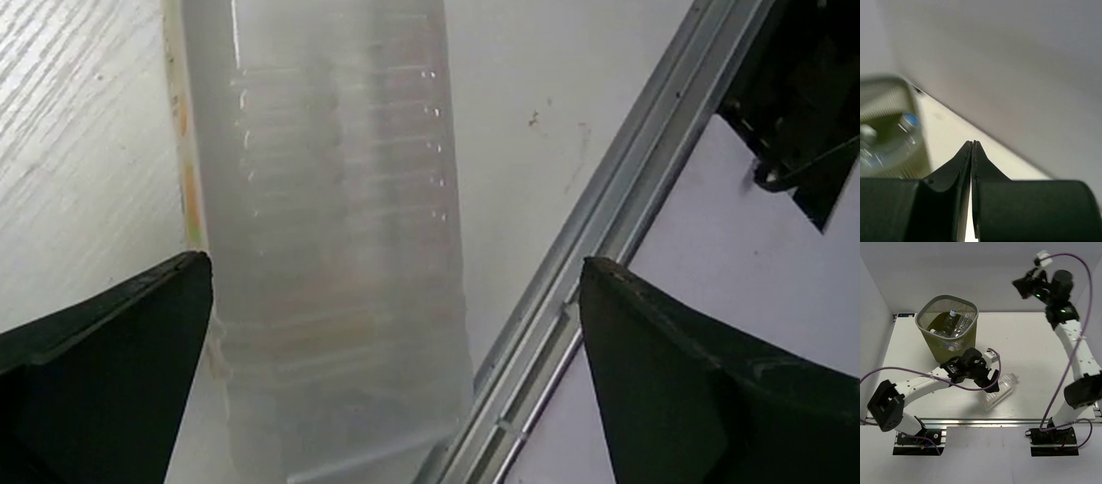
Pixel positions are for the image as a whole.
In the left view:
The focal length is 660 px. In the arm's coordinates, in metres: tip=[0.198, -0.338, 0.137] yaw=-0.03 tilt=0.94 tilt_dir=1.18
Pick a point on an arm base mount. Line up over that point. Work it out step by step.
Arm base mount: at (840, 5)
Where the gripper would land: (333, 251)
Offset right in the image ≈ 0.298 m
Offset up in the image ≈ 0.114 m
Image right, in the arm's axes = (cos(yaw), sin(yaw)) = (cos(-0.03), sin(-0.03)) = (1.000, -0.030)
Image up, in the arm's axes = (-sin(yaw), cos(yaw)) = (0.030, 1.000)
Move = offset right × image right + offset up × image up = 0.298 × (1.000, -0.030) + 0.114 × (0.030, 1.000) = (0.301, 0.105) m
Goal = tip + move = (0.198, -0.338) + (0.301, 0.105) = (0.499, -0.233) m
Length of the move = √(0.301² + 0.105²) = 0.319 m
Lined up before moving (within 0.02 m)? 0.319 ≥ 0.02, so no
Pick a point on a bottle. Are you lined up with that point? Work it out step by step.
Bottle: at (320, 123)
Where the gripper would land: (333, 251)
Offset right in the image ≈ -0.005 m
Offset up in the image ≈ 0.036 m
Image right, in the arm's axes = (cos(yaw), sin(yaw)) = (cos(-0.03), sin(-0.03)) = (1.000, -0.030)
Image up, in the arm's axes = (-sin(yaw), cos(yaw)) = (0.030, 1.000)
Move = offset right × image right + offset up × image up = -0.005 × (1.000, -0.030) + 0.036 × (0.030, 1.000) = (-0.004, 0.036) m
Goal = tip + move = (0.198, -0.338) + (-0.004, 0.036) = (0.194, -0.302) m
Length of the move = √((-0.004)² + 0.036²) = 0.036 m
Lined up (within 0.02 m)? 0.036 ≥ 0.02, so no
